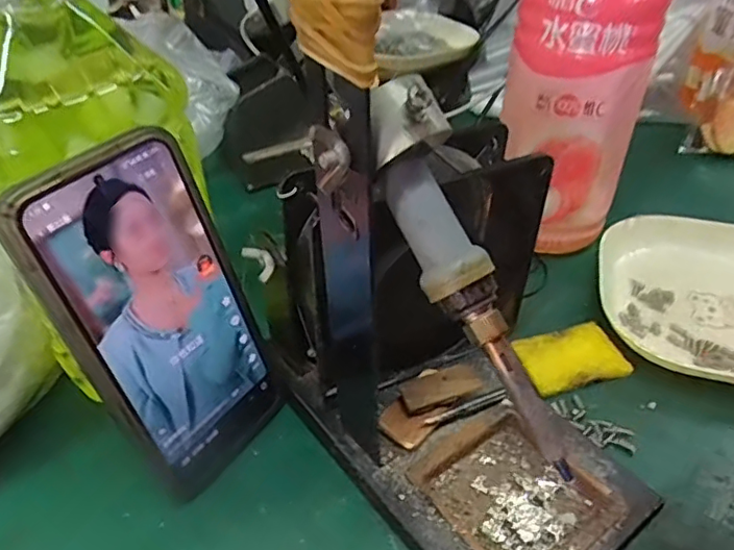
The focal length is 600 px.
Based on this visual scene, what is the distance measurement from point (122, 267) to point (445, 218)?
5.26 inches

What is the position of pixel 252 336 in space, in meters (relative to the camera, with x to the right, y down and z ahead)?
(-0.057, 0.031, 0.300)

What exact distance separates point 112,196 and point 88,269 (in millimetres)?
30

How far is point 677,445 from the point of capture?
307 millimetres

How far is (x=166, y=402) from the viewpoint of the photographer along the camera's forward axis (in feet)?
0.872

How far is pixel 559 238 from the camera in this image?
402 mm

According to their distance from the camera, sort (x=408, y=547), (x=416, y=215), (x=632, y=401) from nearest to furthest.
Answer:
1. (x=416, y=215)
2. (x=408, y=547)
3. (x=632, y=401)

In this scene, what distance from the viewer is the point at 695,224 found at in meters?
0.412

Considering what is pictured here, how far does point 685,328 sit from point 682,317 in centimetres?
1.1

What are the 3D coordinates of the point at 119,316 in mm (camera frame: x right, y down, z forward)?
(-100, 17, 243)

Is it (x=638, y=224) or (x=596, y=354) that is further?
(x=638, y=224)

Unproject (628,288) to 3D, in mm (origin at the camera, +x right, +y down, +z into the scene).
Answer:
(168, 8, 386)

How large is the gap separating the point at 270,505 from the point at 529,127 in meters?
0.265

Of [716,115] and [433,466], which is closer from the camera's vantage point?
[433,466]

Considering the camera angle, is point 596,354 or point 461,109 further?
point 461,109

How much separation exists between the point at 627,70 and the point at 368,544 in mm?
288

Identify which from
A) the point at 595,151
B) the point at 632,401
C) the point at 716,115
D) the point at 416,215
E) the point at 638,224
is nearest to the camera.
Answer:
the point at 416,215

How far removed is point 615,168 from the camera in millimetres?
382

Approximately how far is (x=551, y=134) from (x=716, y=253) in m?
0.150

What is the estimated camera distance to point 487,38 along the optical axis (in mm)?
608

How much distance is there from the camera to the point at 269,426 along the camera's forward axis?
317 mm

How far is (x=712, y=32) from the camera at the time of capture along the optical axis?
0.538 metres

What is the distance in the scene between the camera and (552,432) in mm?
190
